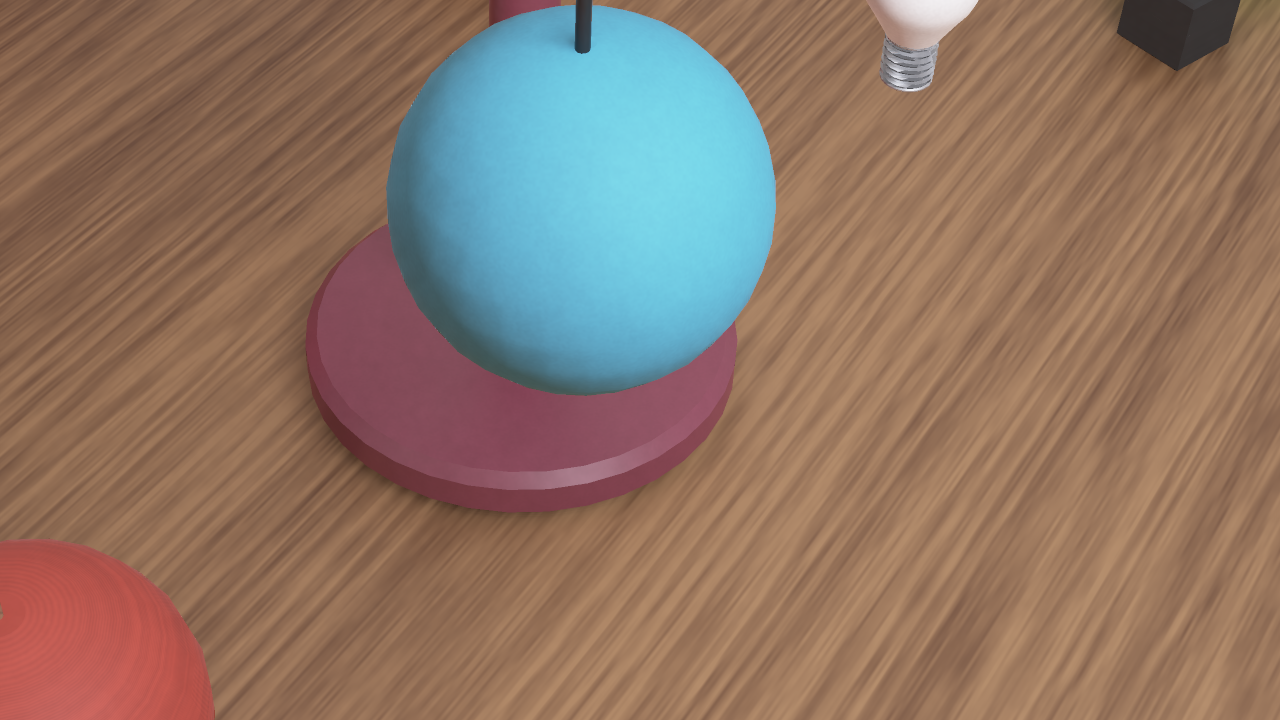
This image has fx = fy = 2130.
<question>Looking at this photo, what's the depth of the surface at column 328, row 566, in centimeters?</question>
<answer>49.7 cm</answer>
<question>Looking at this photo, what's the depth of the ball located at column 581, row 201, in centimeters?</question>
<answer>33.3 cm</answer>
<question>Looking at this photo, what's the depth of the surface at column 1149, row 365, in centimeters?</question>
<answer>55.8 cm</answer>
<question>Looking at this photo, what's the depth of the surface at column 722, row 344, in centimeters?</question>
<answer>53.6 cm</answer>
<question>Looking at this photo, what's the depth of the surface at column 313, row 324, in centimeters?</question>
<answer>53.6 cm</answer>
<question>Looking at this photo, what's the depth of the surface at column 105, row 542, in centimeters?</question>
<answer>49.9 cm</answer>
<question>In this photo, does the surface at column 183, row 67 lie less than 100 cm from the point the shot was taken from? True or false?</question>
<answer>true</answer>
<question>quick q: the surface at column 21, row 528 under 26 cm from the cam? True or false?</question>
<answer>false</answer>
